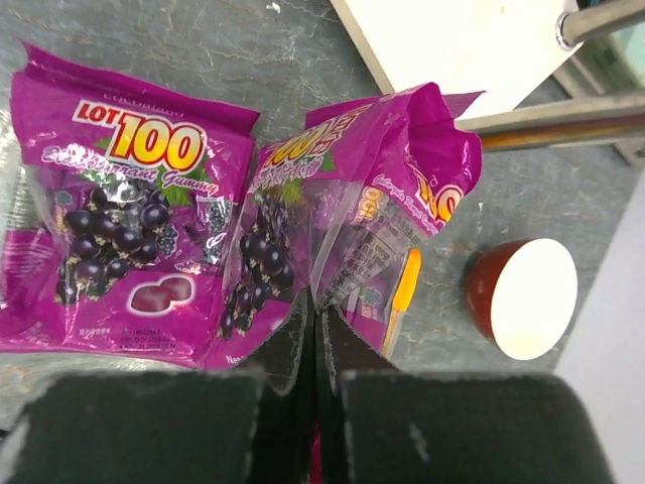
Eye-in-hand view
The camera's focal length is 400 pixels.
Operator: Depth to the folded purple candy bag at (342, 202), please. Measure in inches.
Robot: Roughly 5.1 in from the viewpoint.
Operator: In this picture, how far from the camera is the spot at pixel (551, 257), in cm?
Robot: The spot at pixel (551, 257) sits about 37.0 cm away.
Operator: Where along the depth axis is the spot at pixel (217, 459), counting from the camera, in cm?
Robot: It's 3.0 cm away.
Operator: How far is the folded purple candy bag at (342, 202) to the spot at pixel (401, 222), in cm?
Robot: About 2.3 cm apart.
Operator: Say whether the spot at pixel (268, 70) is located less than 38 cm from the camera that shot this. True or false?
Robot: True.
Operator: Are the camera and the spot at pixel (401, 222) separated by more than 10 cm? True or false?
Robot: True.
